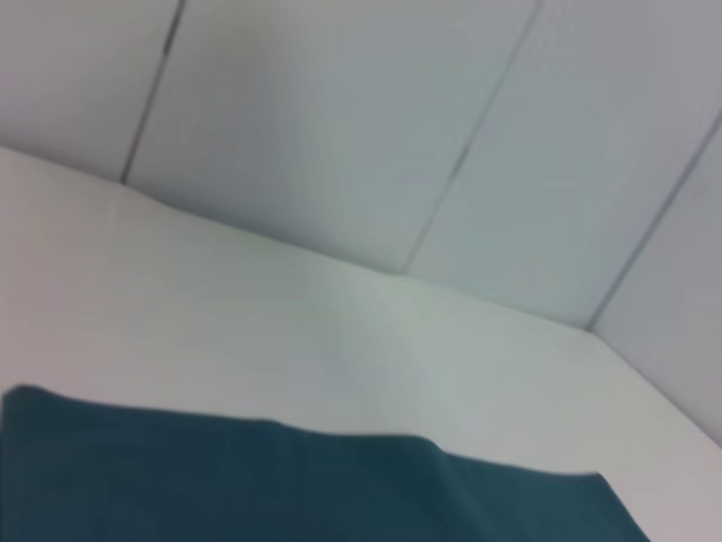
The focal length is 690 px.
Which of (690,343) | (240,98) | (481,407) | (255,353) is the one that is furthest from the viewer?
(690,343)

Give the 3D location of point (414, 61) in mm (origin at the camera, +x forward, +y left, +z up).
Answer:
(855, -75, 265)

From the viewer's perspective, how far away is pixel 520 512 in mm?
551

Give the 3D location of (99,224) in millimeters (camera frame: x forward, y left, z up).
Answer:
(688, 252, 51)

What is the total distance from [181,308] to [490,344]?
0.43 m

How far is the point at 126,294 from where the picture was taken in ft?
1.93

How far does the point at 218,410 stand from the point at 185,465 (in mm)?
72

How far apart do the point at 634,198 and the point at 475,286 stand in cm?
28.4

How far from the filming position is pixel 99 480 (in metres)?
0.39

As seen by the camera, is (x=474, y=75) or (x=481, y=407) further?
(x=474, y=75)

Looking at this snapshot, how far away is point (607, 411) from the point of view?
849 millimetres

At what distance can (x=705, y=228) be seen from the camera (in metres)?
1.02

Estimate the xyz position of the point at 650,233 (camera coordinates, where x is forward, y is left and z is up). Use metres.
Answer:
(1.103, -0.472, 0.067)

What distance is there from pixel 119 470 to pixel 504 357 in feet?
1.83

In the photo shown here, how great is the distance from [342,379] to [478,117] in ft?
1.51

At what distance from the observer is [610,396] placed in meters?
0.91

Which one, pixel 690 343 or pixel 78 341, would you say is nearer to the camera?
pixel 78 341

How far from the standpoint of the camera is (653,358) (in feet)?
3.44

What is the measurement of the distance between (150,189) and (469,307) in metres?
0.46

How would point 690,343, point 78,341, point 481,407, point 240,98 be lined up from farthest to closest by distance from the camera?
1. point 690,343
2. point 240,98
3. point 481,407
4. point 78,341

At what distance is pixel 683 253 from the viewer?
1.05 metres

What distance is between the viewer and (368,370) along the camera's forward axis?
66.0 cm

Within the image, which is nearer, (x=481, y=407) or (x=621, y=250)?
(x=481, y=407)
